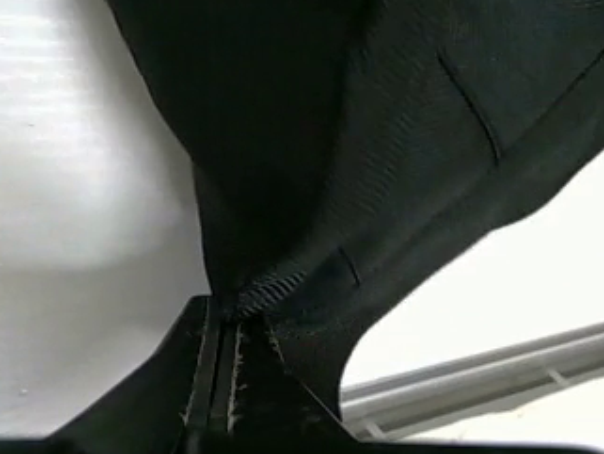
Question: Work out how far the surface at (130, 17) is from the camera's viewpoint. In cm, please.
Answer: Around 12.6 cm.

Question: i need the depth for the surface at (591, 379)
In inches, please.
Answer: Around 11.9 in.

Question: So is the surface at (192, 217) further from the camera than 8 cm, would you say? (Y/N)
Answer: Y.

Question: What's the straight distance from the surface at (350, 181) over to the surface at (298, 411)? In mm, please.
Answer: Around 80 mm.

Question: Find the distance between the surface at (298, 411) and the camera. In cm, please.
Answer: Around 8.9 cm.

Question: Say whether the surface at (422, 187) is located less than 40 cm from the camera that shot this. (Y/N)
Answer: Y.

